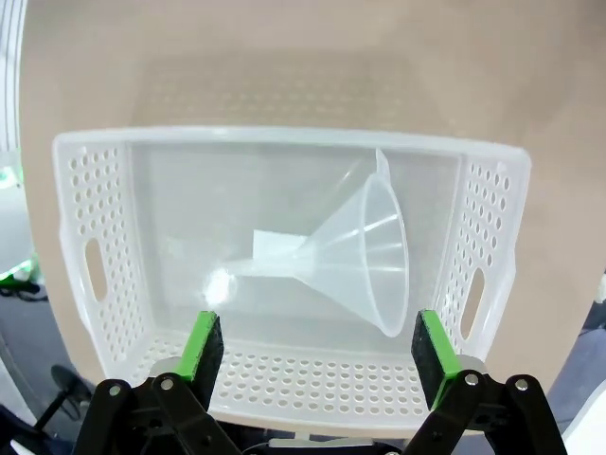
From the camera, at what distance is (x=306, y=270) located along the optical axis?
27.4cm

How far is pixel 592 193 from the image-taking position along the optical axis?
8.79 inches

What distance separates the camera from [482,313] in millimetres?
195

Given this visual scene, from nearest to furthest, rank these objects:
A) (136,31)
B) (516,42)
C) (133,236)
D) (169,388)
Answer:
(169,388) < (516,42) < (136,31) < (133,236)

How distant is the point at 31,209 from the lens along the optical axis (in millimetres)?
283

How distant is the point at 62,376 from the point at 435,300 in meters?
2.327

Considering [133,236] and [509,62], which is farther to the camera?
[133,236]

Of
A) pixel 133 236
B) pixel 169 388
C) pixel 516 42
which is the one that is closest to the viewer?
pixel 169 388

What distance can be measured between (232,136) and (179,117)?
10.3cm

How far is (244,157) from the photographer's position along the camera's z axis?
0.248 meters

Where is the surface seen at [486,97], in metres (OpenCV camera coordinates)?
(0.133, -0.099, 0.213)

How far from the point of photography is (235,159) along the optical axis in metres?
0.249

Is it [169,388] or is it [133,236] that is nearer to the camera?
[169,388]

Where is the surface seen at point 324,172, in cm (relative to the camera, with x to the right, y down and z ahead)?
(1.4, -4.4, 24.6)

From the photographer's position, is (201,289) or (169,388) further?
(201,289)

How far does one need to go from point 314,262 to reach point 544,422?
0.702 feet

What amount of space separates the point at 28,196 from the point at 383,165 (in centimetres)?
35.3

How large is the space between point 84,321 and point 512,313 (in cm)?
36.6

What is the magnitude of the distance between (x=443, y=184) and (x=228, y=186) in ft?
0.533

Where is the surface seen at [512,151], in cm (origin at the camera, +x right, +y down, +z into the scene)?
(11.1, -4.3, 15.6)

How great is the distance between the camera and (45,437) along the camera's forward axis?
47.18 inches

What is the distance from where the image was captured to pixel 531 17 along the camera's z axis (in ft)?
0.605

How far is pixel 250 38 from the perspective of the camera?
217 mm
